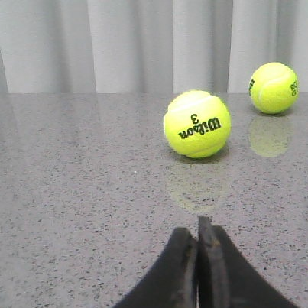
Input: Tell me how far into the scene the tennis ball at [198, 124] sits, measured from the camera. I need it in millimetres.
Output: 354 millimetres
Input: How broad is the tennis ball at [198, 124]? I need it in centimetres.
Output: 6.6 centimetres
